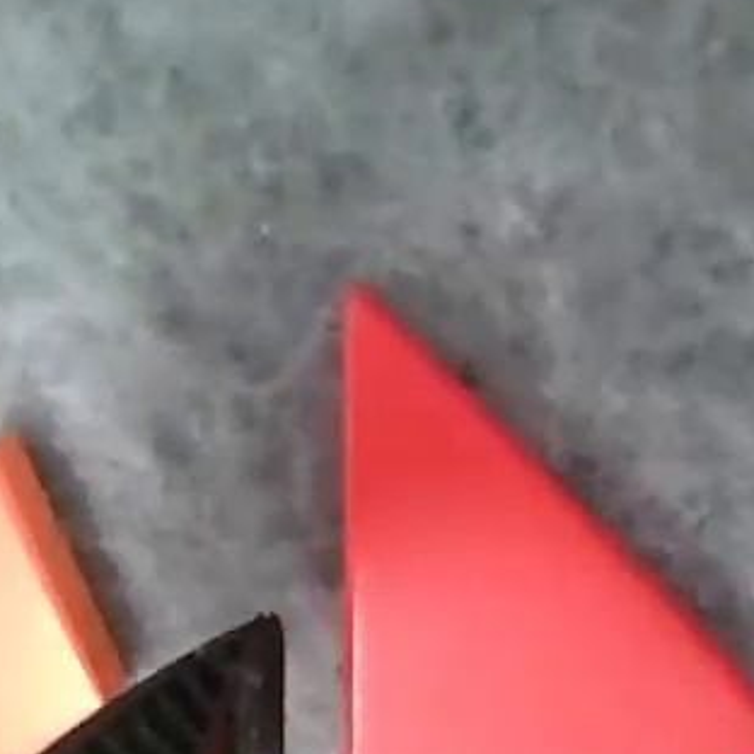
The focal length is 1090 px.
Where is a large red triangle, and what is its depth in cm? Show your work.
Location: (501, 670)
Endpoints: (345, 653), (726, 651)
Size in pixels = √((726 − 345)² + (653 − 651)²) = 381 px
True size ≈ 4.2 cm
Distance from the camera = focal length × true size / size in pixels = 1090 × 4.2 / 381 = 12.0 cm
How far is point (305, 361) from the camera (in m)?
0.12
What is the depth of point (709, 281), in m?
0.11
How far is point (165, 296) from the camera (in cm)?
11.6
